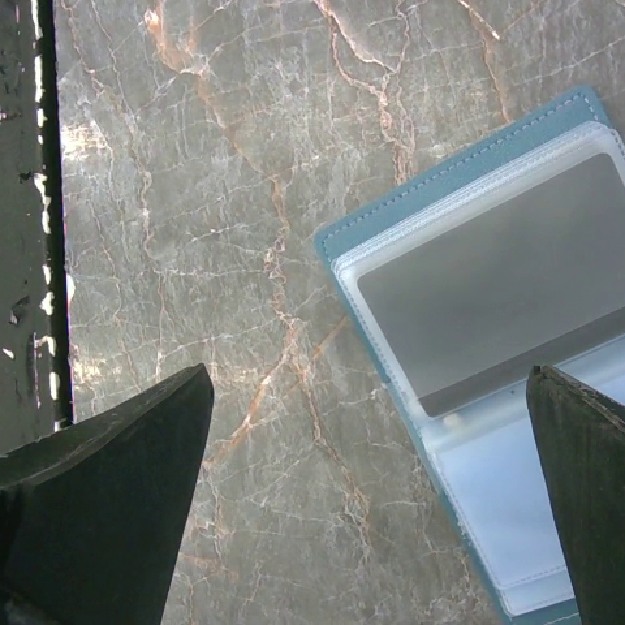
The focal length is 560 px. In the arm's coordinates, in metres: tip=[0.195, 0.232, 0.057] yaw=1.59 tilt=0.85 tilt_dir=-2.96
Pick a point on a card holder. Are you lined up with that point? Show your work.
Card holder: pixel (504, 267)
Where the gripper would land, going straight down: (389, 358)
Offset right in the picture: about 0.037 m
Offset up in the picture: about 0.029 m
Picture right, in the arm's axes = (cos(yaw), sin(yaw)) = (cos(1.59), sin(1.59)) = (-0.019, 1.000)
Picture up, in the arm's axes = (-sin(yaw), cos(yaw)) = (-1.000, -0.019)
Move = offset right * picture right + offset up * picture up = 0.037 * (-0.019, 1.000) + 0.029 * (-1.000, -0.019) = (-0.030, 0.036) m
New position = tip + move = (0.195, 0.232) + (-0.030, 0.036) = (0.165, 0.268) m
Length of the move = sqrt((-0.030)^2 + 0.036^2) = 0.047 m
Lined up (within 0.02 m)? 0.047 >= 0.02, so no
